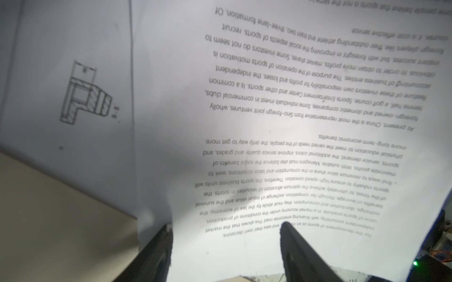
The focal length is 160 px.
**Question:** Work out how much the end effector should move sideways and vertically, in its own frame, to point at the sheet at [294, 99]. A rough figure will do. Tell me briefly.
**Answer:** It's 5 cm to the right and 6 cm up.

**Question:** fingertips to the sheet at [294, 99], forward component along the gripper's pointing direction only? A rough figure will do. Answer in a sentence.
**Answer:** In the gripper's forward direction, the gap from the tips to the sheet at [294, 99] measures 4 cm.

